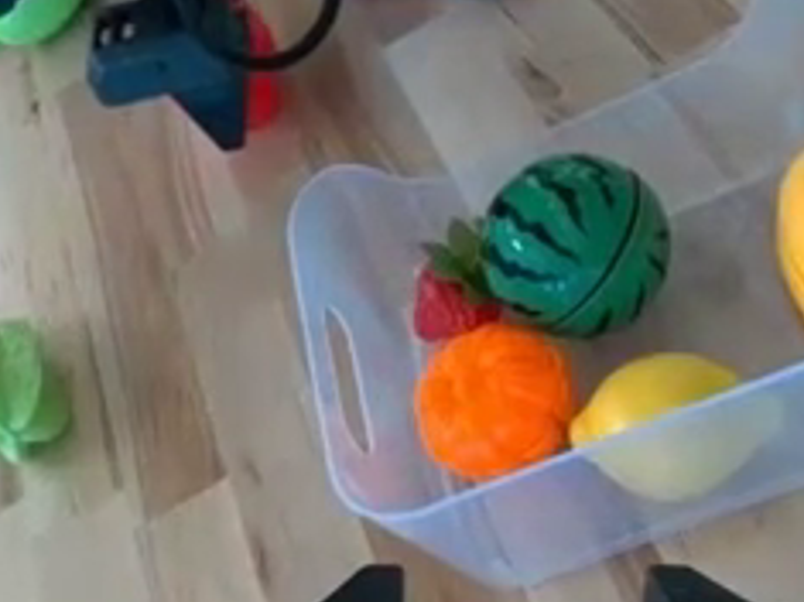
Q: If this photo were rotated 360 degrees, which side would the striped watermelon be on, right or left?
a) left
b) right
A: b
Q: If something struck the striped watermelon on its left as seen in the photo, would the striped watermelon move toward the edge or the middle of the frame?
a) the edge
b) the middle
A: a
